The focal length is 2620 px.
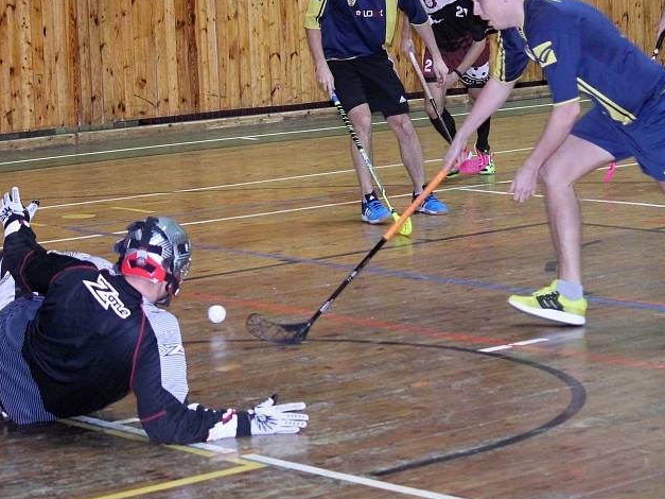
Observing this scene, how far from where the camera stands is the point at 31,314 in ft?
32.2

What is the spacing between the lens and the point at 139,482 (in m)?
8.58

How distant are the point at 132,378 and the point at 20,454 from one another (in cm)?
49

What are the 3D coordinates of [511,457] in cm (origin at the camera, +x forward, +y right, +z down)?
(881, 60, 70)

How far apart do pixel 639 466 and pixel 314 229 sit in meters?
9.35

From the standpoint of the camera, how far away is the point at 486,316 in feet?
41.5

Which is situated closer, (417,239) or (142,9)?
(417,239)

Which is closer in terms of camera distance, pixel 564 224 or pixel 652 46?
pixel 564 224

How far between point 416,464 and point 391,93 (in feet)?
32.2

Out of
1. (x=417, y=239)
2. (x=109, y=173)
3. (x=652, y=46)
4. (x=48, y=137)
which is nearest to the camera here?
(x=417, y=239)

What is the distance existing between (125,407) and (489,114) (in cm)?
286

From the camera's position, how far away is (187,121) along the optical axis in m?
30.5

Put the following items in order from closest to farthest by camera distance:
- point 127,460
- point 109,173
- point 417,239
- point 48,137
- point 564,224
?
point 127,460
point 564,224
point 417,239
point 109,173
point 48,137

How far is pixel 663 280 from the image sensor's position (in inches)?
544

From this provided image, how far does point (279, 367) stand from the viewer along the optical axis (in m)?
11.2

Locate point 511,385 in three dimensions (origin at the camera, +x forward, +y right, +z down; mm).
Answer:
(10445, 715, 543)

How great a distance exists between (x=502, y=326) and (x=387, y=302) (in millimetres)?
1264

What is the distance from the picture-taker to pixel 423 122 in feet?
98.9

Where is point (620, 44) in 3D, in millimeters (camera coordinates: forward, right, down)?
(11477, 1265, -900)

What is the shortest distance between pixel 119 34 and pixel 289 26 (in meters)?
2.80

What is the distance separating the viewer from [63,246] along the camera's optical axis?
56.1ft

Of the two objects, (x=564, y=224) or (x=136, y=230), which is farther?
(x=564, y=224)

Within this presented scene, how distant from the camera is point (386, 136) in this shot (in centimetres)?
2786
